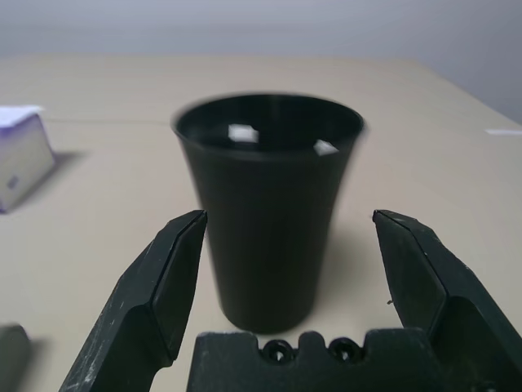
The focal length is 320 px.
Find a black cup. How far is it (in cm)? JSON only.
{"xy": [267, 171], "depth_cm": 11.4}
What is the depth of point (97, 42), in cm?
112.1
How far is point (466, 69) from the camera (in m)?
1.009
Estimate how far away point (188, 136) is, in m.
0.147
